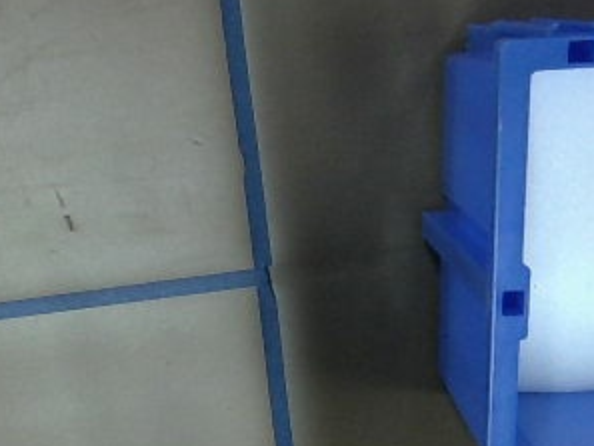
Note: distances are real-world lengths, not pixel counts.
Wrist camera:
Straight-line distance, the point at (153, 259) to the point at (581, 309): 229mm.
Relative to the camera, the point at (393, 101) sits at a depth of 489mm.
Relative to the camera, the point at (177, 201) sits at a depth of 492mm.
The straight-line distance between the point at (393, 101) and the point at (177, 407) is 206mm.
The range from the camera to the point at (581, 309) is 514mm.
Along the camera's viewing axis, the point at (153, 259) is 498mm out.
